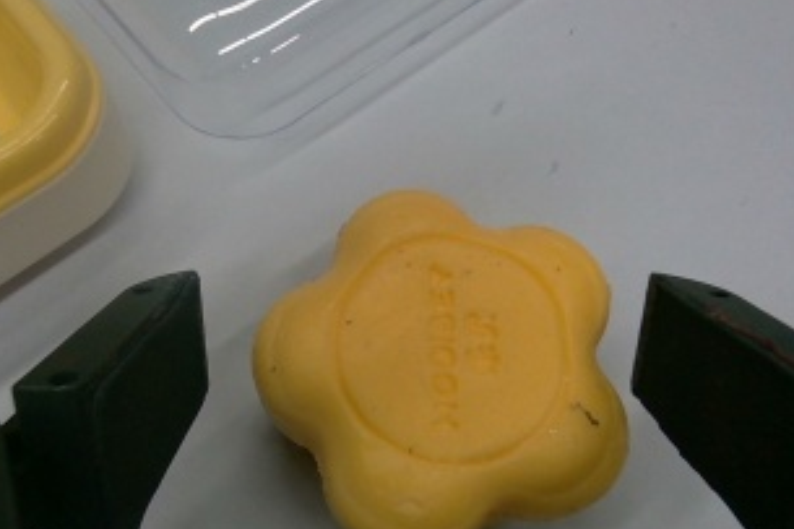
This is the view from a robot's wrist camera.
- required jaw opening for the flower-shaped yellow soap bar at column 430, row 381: 5.9 cm
